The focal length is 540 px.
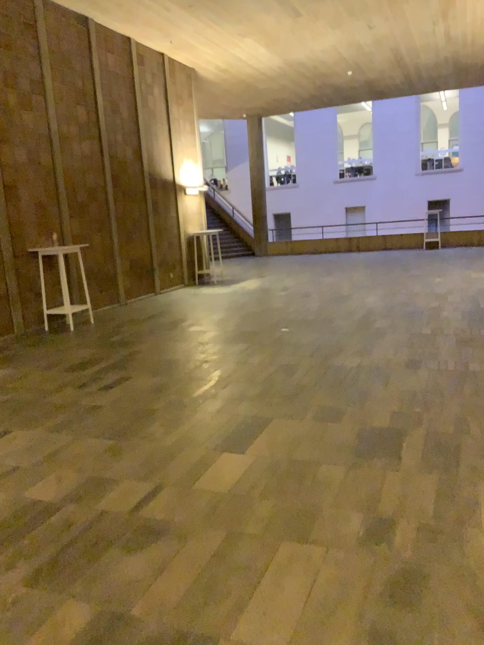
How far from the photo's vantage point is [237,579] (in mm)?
2133

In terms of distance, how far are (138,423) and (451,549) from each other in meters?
2.30

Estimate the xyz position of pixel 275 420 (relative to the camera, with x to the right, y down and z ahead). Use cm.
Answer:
(23, 73, 372)

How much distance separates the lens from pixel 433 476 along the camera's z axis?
2.83m

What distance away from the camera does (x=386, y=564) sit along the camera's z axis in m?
2.16

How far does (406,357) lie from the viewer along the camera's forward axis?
4.89 metres

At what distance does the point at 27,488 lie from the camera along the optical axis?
119 inches

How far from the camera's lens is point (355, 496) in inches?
106

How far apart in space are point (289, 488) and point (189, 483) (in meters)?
0.55

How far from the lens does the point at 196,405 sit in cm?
413

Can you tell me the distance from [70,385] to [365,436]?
2780 mm

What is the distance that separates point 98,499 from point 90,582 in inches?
27.0

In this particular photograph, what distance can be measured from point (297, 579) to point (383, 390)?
227 cm

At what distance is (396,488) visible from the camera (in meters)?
2.73

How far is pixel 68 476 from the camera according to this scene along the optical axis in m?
3.13

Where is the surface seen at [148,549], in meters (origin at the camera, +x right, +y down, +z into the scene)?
(-0.40, 1.03, 2.37)

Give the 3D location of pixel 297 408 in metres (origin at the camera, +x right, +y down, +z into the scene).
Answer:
(0.41, 0.68, 3.93)
